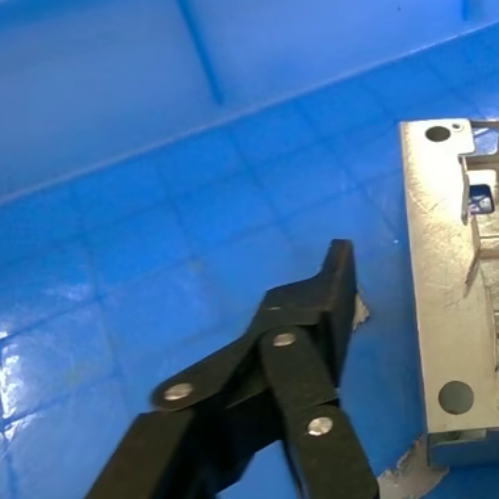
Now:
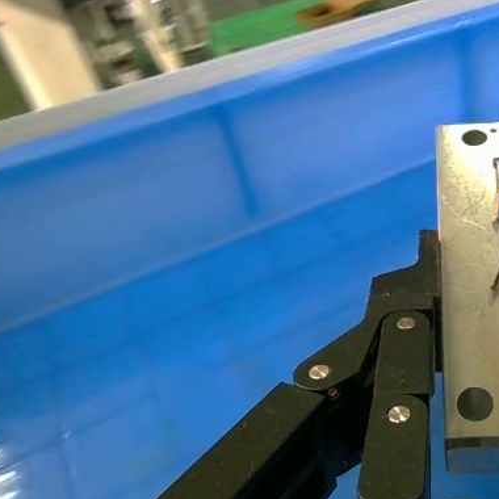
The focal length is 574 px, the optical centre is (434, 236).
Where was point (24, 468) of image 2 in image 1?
out of view
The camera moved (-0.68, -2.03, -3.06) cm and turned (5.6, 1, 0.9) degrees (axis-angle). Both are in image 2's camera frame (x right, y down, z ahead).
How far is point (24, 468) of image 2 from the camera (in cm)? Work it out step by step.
In image 1: out of view, so can't triangulate
Depth by eye ≈ 19.5 cm
